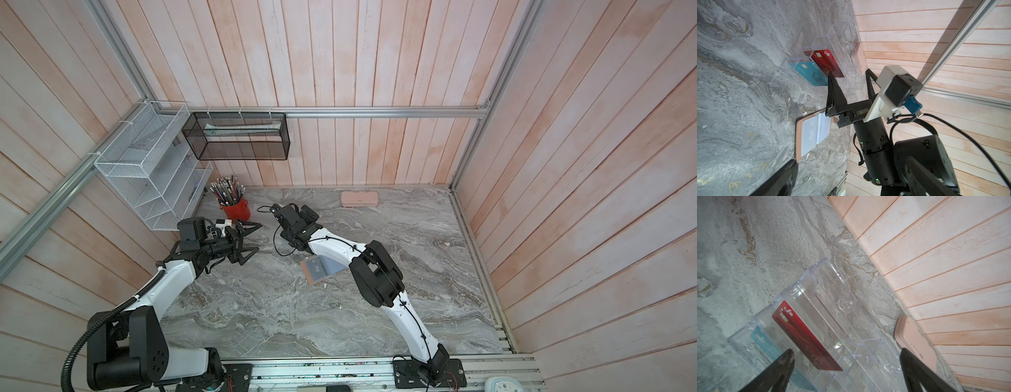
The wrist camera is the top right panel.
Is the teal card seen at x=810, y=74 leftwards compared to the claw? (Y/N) Y
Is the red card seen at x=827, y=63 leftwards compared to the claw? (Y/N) Y
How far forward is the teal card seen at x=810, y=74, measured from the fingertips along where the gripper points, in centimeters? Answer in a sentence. In the gripper's forward direction, the gap from the tips to the teal card seen at x=810, y=74 measures 17.3 centimeters.
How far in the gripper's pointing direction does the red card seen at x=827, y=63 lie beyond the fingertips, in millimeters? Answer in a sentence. Looking down the gripper's axis, the fingertips are behind the red card seen at x=827, y=63 by 163 millimeters.
